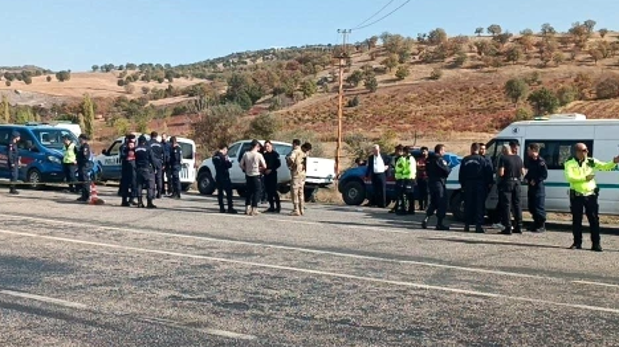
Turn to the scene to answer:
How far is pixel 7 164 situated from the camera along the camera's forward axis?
944 inches

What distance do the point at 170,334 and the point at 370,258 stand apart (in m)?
4.86

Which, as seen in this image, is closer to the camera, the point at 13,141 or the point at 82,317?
the point at 82,317

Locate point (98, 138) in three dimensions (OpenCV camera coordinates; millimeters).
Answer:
(-15917, -2653, 57309)

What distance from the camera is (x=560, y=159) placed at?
1599 cm

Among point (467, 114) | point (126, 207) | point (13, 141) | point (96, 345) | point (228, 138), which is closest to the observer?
point (96, 345)

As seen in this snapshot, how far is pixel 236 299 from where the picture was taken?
7.95 meters

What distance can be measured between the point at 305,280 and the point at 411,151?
435 inches

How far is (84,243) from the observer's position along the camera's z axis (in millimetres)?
12003

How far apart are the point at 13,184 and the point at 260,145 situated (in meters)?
8.00

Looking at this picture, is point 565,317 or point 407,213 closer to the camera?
point 565,317

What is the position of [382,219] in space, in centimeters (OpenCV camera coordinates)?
(164, 103, 1706)

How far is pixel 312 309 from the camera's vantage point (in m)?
7.54

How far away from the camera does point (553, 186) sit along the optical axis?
631 inches

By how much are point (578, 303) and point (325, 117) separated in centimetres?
5845

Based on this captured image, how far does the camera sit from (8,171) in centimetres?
2396

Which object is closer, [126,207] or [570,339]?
[570,339]

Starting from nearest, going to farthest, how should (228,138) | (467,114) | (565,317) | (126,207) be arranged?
(565,317) < (126,207) < (228,138) < (467,114)

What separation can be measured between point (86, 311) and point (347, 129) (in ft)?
173

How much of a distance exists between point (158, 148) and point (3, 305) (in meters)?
12.1

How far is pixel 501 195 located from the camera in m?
14.5

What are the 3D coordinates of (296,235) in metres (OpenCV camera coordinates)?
(-0.24, 1.10, 13.54)

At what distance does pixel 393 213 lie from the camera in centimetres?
1849
